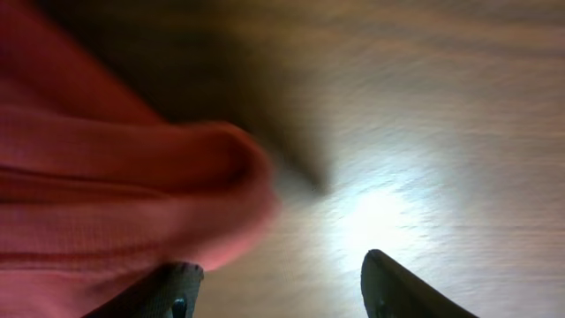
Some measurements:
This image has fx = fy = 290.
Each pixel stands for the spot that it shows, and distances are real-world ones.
Please determine how far apart pixel (438, 279) and pixel (418, 170) are.

Approx. 6.3 cm

How far does pixel (507, 100) sit from pixel (292, 120)?

Approx. 8.0 cm

Compare pixel (438, 279) with pixel (418, 170): which one is closer to the camera?

Pixel (418, 170)

